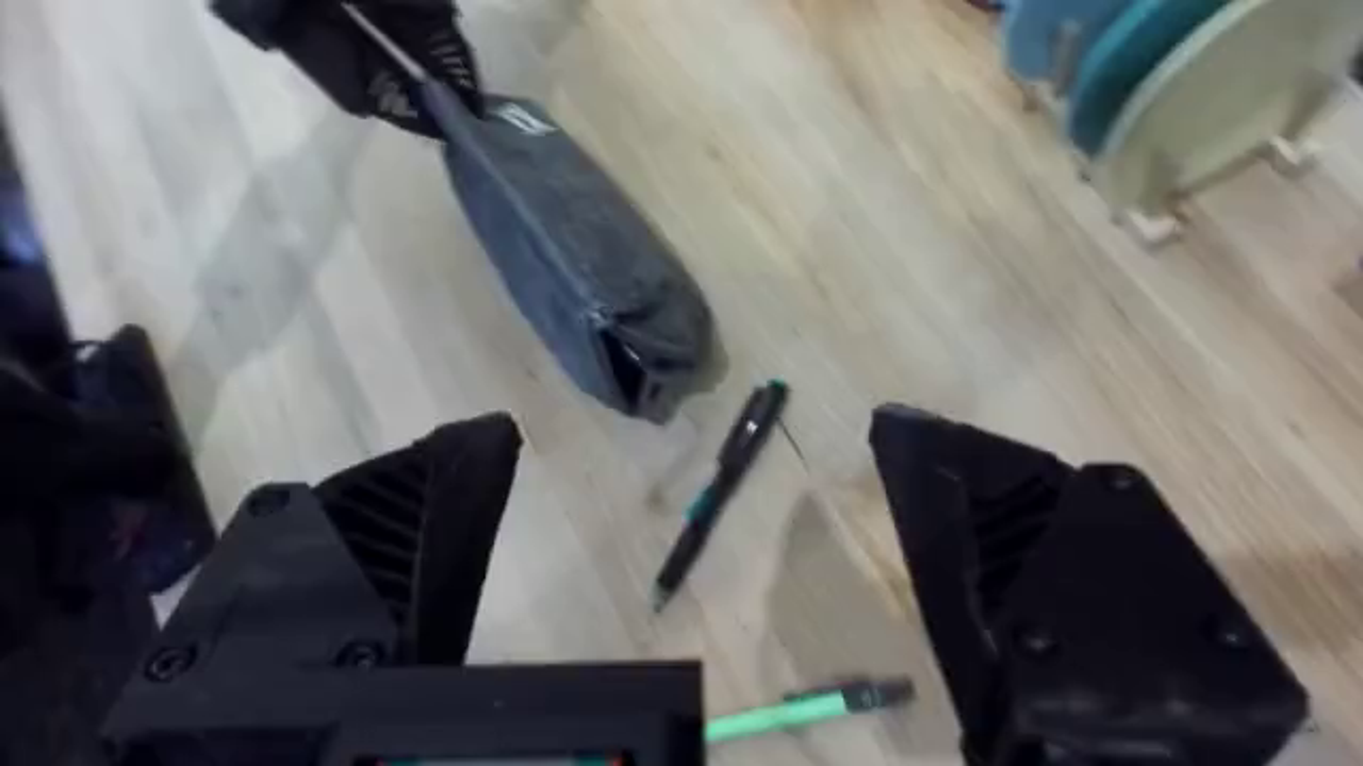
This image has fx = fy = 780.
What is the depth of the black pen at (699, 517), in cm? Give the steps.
Physical span ~ 13.7 cm
Edges: (652, 596), (781, 381)
Span in pixels = sqrt((781 - 652)**2 + (596 - 381)**2) = 251 px
Distance from the camera = focal length * physical span / span in pixels = 780 * 13.7 / 251 = 42.6 cm
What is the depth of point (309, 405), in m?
0.538
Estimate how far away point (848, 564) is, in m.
0.399
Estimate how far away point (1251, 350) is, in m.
0.357
